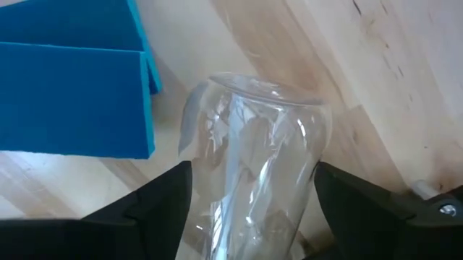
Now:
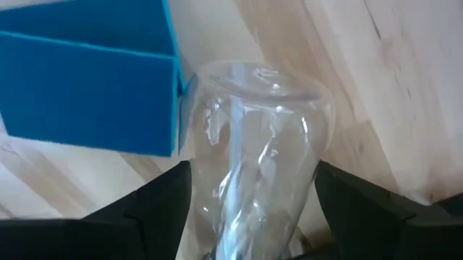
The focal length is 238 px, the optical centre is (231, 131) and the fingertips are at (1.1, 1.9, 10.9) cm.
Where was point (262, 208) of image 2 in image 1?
[260, 214]
